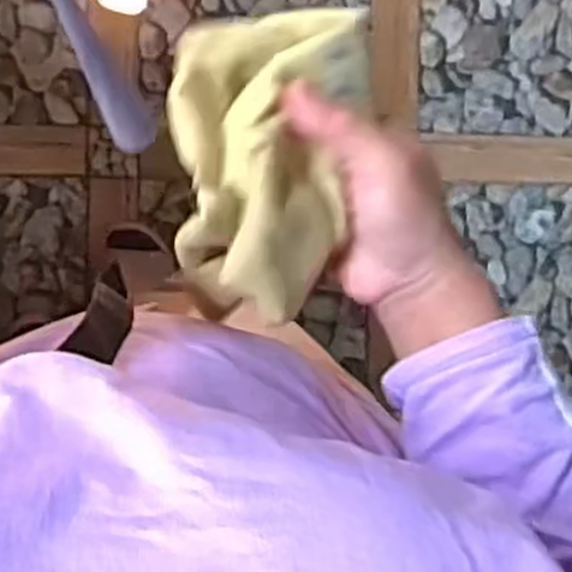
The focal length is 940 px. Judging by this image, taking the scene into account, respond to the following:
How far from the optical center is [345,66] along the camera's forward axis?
387mm

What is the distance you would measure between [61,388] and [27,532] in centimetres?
6.8

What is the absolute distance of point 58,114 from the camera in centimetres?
127.3

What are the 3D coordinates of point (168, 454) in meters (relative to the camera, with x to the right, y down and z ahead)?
(-0.038, 0.054, 0.301)

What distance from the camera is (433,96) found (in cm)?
139.1

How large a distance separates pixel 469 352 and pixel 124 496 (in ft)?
0.58

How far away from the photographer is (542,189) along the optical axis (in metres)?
1.45

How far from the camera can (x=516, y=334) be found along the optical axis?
41.6 cm

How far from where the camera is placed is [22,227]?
4.183 ft

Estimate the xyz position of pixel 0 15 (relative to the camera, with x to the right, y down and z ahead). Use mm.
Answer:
(-389, -370, 1229)

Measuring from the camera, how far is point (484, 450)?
412 mm

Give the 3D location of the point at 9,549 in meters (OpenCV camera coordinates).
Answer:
(-0.081, 0.077, 0.270)

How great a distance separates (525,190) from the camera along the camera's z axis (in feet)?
4.74

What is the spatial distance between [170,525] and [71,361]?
0.284 feet

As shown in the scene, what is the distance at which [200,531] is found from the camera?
0.931 ft
